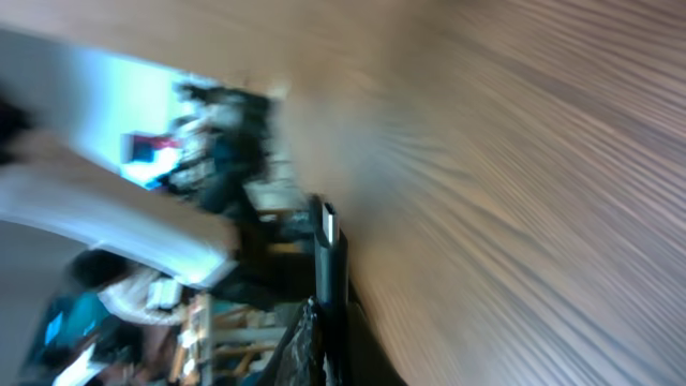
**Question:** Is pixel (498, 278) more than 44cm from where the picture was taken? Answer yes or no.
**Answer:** No

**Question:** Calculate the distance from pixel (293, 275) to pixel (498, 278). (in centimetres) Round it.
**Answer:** Somewhere around 23cm.

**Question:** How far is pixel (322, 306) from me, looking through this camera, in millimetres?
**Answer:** That's 83mm.

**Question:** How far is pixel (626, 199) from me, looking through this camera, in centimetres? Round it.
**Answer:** Around 19cm.

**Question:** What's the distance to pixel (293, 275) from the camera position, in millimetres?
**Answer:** Pixel (293, 275) sits about 404mm away.

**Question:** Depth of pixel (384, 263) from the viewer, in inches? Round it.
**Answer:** Approximately 15in.

